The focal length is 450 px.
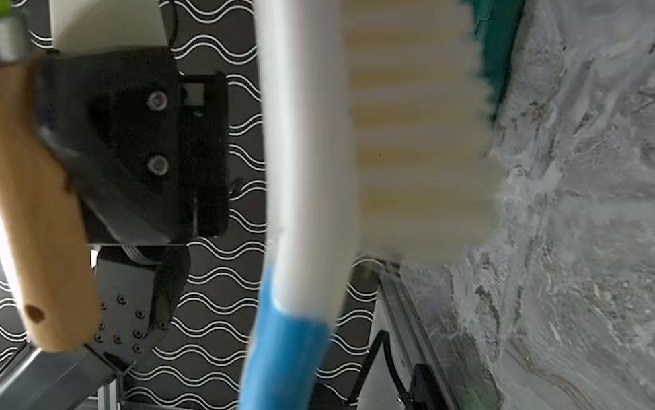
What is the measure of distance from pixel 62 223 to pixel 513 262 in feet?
0.926

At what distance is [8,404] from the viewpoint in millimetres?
285

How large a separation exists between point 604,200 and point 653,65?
58mm

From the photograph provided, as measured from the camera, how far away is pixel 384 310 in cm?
60.2

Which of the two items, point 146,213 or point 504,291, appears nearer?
point 146,213

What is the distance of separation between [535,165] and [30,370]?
354 mm

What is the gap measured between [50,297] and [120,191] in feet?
0.110

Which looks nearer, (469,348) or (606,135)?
(606,135)

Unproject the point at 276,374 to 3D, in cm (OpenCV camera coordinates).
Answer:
(-0.7, 2.1, 6.1)

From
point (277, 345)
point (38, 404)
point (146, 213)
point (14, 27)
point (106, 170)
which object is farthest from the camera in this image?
point (38, 404)

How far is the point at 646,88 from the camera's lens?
0.224 m

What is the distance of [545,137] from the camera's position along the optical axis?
295 millimetres

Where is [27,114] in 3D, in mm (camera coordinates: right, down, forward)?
(-69, -20, 93)

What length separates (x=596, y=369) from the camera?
23.7 cm

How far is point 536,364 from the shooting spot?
0.284m

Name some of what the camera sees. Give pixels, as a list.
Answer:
- white brush (391, 56)

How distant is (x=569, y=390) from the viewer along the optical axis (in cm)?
25.4

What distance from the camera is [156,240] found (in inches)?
5.65
